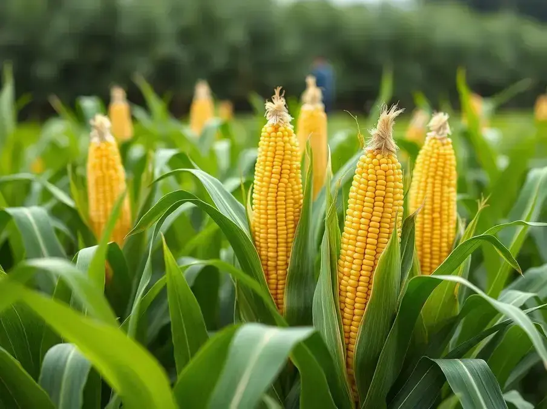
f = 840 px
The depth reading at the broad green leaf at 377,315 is 66.7 cm.
